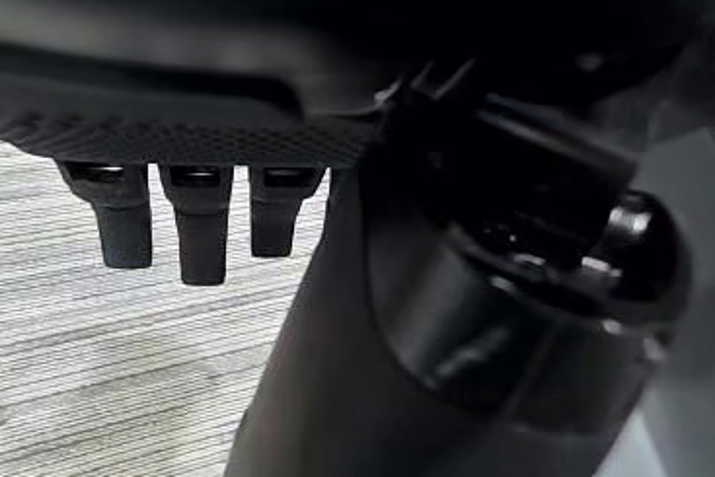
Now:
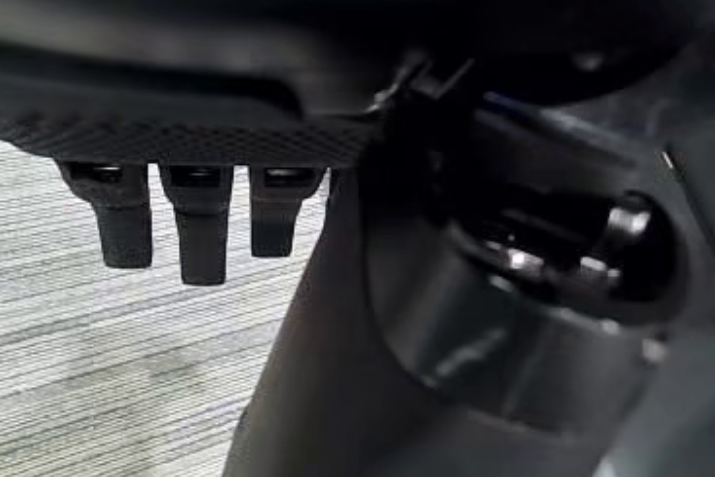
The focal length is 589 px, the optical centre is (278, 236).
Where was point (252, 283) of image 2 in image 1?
hidden
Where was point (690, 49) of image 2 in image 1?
on the gripper
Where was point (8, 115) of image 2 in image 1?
on the gripper
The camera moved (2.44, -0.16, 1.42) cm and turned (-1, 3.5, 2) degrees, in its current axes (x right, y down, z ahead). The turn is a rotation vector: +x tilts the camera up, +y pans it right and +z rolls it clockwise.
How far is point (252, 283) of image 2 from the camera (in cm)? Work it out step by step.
Match in image 1: hidden, so can't triangulate
Estimated depth ≈ 65.5 cm
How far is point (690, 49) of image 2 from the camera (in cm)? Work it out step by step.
Match in image 1: it moves with the camera, so can't triangulate
Estimated depth ≈ 6.2 cm
